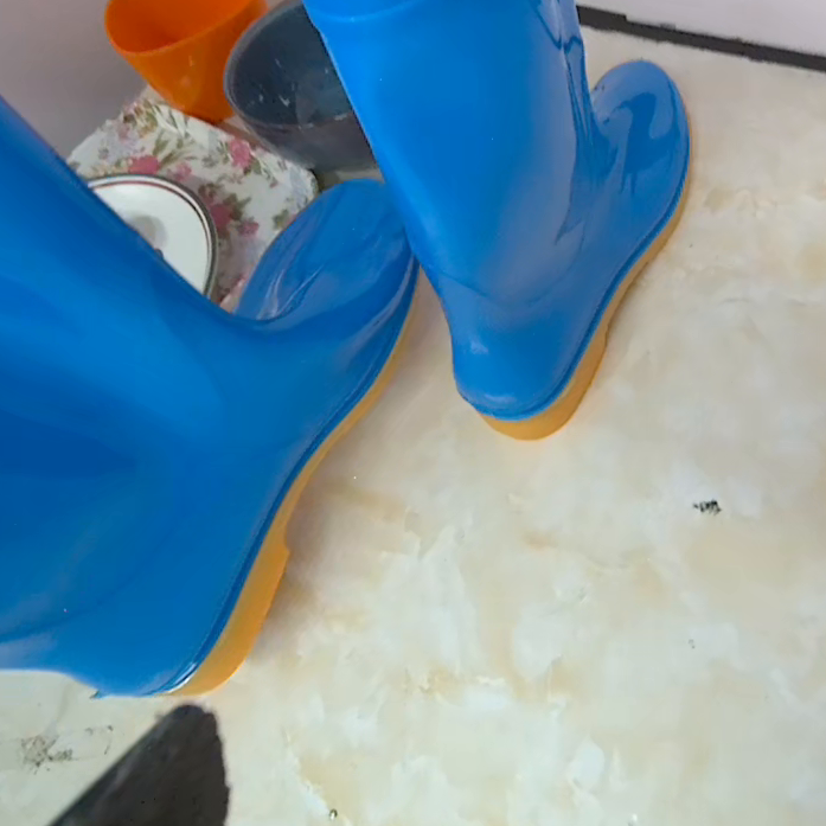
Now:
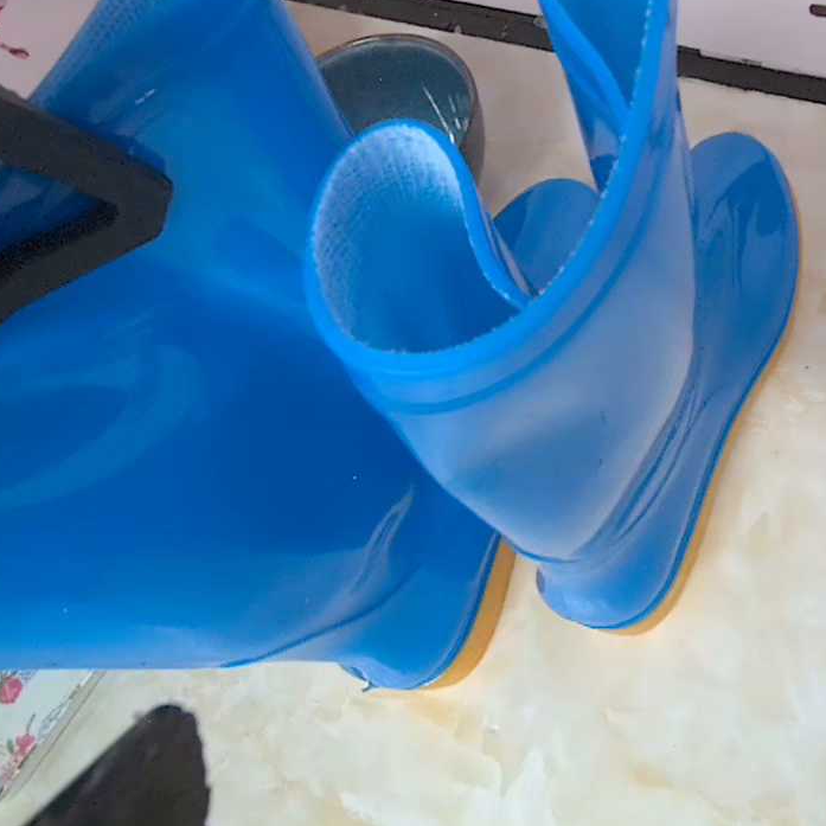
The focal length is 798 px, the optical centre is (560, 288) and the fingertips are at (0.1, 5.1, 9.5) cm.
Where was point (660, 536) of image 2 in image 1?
[553, 338]
